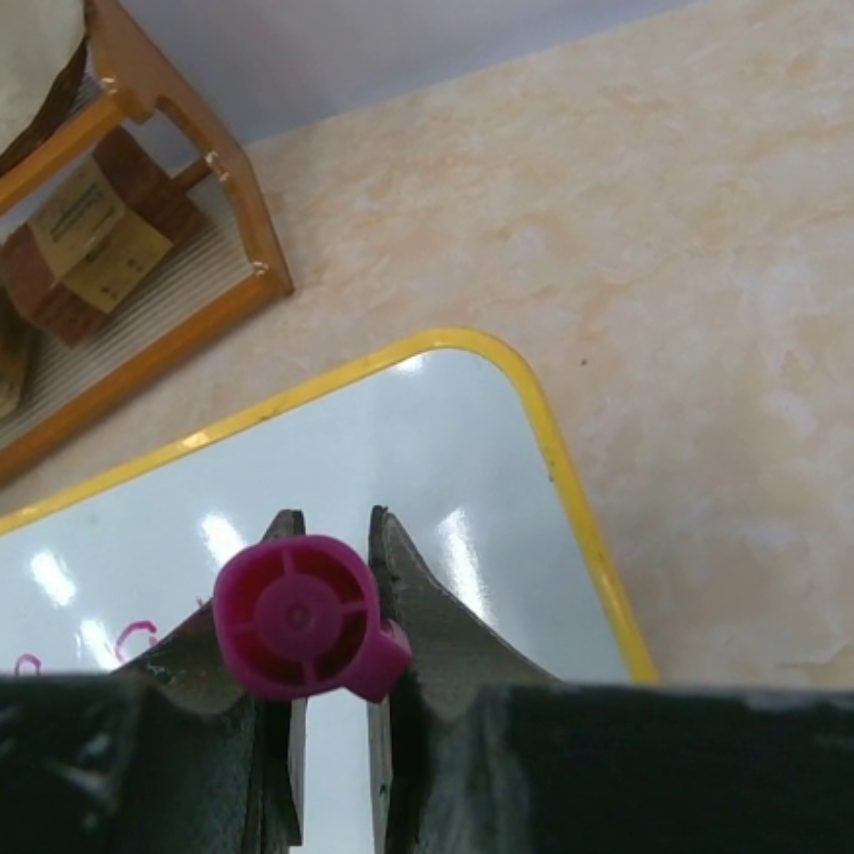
the magenta marker near [296, 612] width, estimated: 16 mm
less depth (the magenta marker near [296, 612] vs the whiteboard near [435, 427]): the magenta marker
